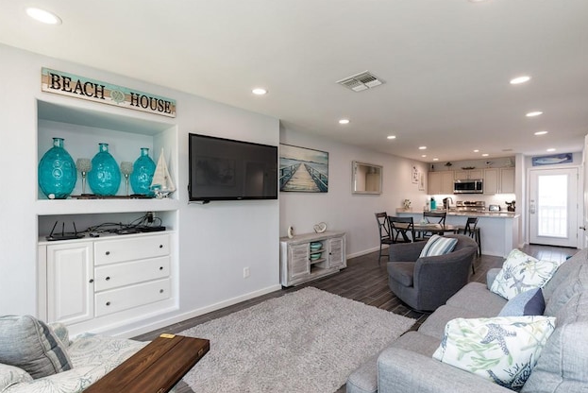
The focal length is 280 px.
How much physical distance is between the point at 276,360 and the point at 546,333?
1823mm

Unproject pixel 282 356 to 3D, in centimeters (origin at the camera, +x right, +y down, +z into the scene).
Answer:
(-9, 133, 230)

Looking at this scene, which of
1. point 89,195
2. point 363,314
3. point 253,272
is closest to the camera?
point 89,195

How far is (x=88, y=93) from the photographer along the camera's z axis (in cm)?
241

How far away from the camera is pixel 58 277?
2.36m

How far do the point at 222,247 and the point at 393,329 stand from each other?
6.86ft

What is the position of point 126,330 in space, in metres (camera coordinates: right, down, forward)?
(-1.62, 1.29, 2.68)

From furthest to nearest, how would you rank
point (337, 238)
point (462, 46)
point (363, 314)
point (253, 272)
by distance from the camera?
1. point (337, 238)
2. point (253, 272)
3. point (363, 314)
4. point (462, 46)

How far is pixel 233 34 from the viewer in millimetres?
1911

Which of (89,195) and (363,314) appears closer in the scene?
(89,195)

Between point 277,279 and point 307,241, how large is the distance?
0.72m

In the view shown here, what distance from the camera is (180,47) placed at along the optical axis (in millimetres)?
2090

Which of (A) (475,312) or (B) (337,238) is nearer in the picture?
(A) (475,312)

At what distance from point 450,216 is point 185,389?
6417mm

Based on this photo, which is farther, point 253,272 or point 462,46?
point 253,272

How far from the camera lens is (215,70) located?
8.11 ft

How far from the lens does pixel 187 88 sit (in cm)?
290

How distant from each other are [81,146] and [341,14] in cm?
276

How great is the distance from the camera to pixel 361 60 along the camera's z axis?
7.48 feet

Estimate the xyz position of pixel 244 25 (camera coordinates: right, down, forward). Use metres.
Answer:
(-0.32, -1.12, 1.82)

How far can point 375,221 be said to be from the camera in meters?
6.76

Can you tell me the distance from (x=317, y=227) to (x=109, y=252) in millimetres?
3223

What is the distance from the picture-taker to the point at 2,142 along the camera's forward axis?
6.74ft
